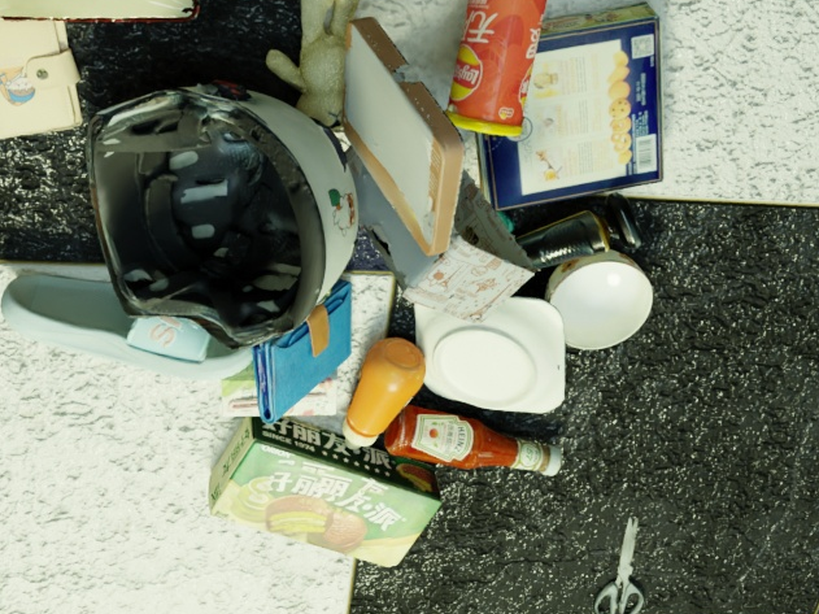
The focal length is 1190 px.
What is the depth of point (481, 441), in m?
1.31
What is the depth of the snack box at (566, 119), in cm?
114.7
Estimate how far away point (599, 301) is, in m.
1.23
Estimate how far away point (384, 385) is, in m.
1.25
